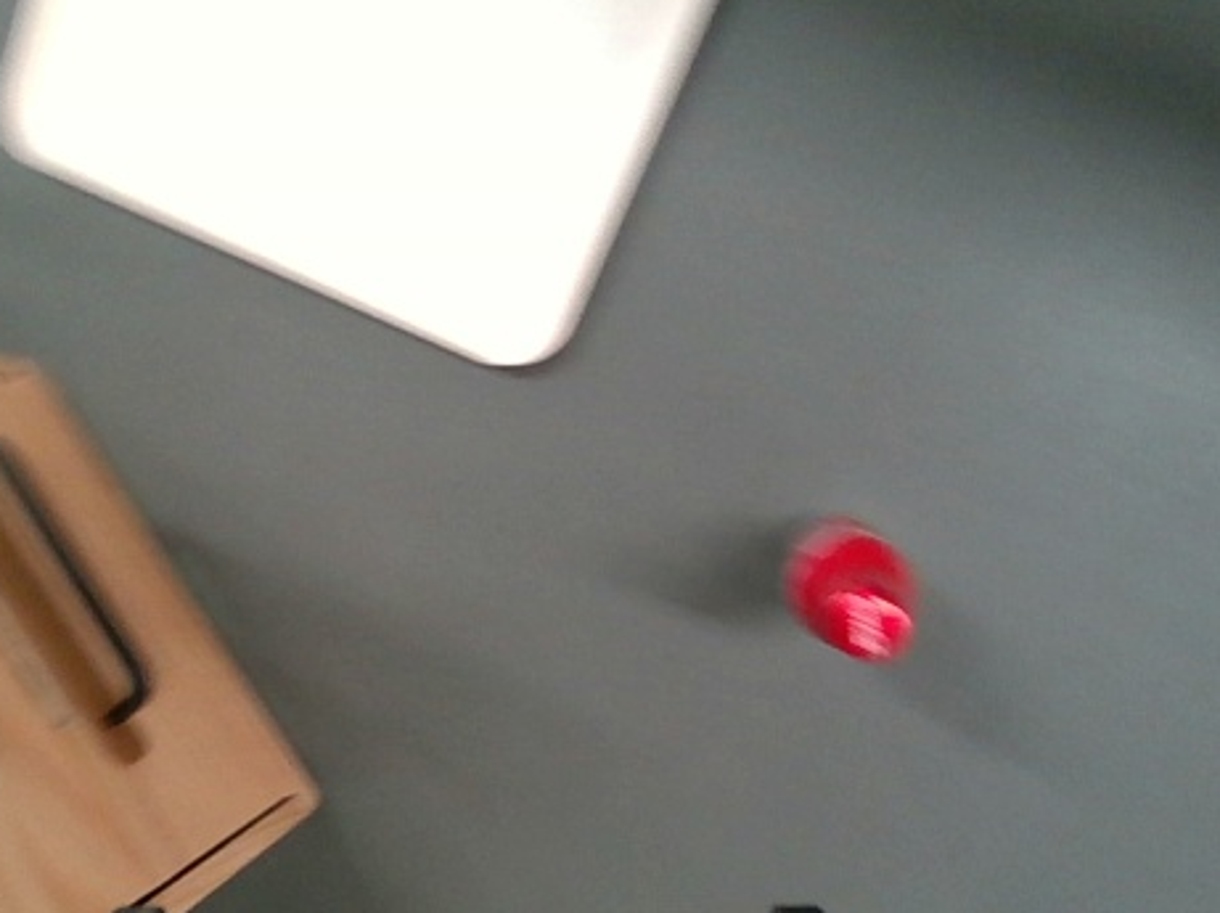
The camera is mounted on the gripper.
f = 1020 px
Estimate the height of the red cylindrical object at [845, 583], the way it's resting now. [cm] 18.8 cm.
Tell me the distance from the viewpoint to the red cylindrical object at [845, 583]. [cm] 41.5 cm.
